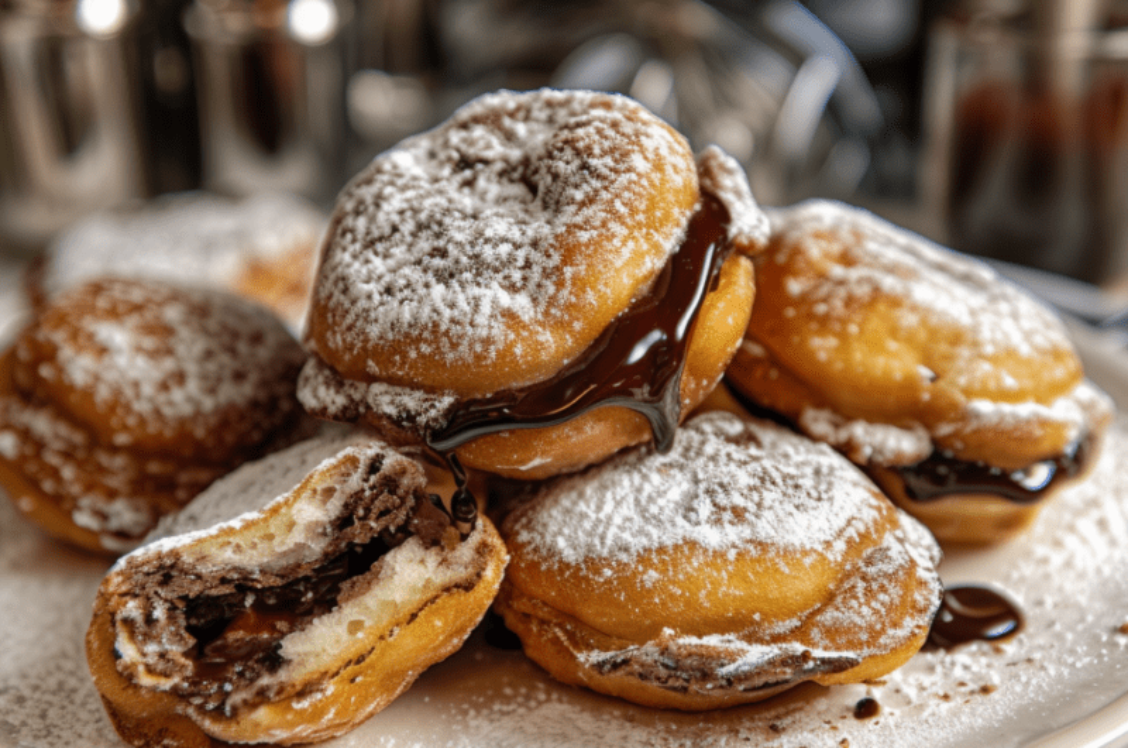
Input: How much extra distance from the camera does the spot at pixel column 257, row 350 have compared with the sugar-coated pastry top at column 718, row 572?
Output: 0.061 m
Input: Could you work out the distance between the spot at pixel column 783, row 319 and the sugar-coated pastry top at column 718, row 572?
Output: 0.052 m
Input: does the spot at pixel column 905, row 302 exceed 0.6 m in distance from the camera
Output: Nope
Input: What's the distance to the spot at pixel column 783, row 319 from the camera position?
Output: 0.269 m
Input: What is the direct line distance between the spot at pixel column 155, row 625 and the spot at pixel column 905, row 302?
Output: 0.136 m
Input: Work out how far the spot at pixel column 155, row 625 is from the camera's viewpoint.
Output: 0.231 m
